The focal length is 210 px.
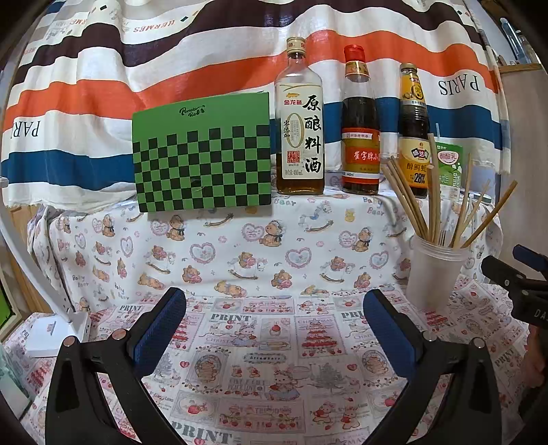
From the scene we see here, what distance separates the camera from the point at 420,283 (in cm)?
23.7

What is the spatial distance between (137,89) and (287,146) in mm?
271

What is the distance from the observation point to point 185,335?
0.217m

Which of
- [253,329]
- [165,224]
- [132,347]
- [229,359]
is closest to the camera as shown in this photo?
[132,347]

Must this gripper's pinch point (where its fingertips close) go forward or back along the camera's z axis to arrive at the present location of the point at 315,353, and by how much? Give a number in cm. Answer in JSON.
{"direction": "forward", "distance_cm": 6.3}

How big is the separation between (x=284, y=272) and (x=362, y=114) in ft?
0.856

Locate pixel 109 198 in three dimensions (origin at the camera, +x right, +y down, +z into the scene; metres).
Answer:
(-0.280, -0.052, 0.280)

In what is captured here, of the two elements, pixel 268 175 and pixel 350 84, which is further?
pixel 350 84

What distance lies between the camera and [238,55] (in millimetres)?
256

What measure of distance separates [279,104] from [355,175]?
0.490 feet

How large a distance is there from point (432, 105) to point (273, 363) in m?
0.502

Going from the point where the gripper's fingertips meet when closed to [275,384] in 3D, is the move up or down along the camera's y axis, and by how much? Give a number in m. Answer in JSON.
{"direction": "down", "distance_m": 0.111}

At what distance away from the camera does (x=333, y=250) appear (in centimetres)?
28.6

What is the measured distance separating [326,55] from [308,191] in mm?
231

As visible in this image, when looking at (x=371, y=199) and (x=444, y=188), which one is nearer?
(x=371, y=199)

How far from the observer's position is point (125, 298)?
27.8cm

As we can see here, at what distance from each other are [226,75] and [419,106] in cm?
32.3

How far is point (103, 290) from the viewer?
294 millimetres

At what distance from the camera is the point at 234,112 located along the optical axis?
200mm

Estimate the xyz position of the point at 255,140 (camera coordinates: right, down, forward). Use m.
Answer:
(-0.019, -0.096, 0.214)

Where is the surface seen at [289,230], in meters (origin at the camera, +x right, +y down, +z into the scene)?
(0.022, 0.002, 0.273)

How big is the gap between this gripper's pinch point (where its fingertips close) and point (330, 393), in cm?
12.7

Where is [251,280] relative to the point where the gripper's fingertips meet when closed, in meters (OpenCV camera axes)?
(-0.030, 0.039, 0.163)

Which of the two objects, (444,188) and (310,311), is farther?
(444,188)

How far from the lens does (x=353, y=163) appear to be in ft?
0.930

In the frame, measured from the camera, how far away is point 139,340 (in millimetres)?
61

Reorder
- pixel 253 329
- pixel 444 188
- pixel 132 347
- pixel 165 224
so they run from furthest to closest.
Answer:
pixel 444 188 → pixel 165 224 → pixel 253 329 → pixel 132 347
